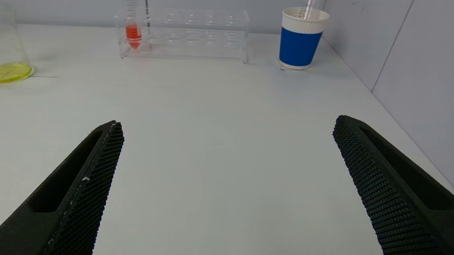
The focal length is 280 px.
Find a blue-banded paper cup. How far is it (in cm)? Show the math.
Location: (301, 30)
Endpoints: (301, 69), (305, 18)
Apparent size = √((305 - 301)² + (69 - 18)²) = 51 px
Actual size ≈ 8.8 cm
Distance = focal length · actual size / apparent size = 280 · 8.8 / 51 = 48.3 cm
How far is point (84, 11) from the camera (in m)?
0.658
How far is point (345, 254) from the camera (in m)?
0.229
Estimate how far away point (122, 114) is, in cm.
37.7
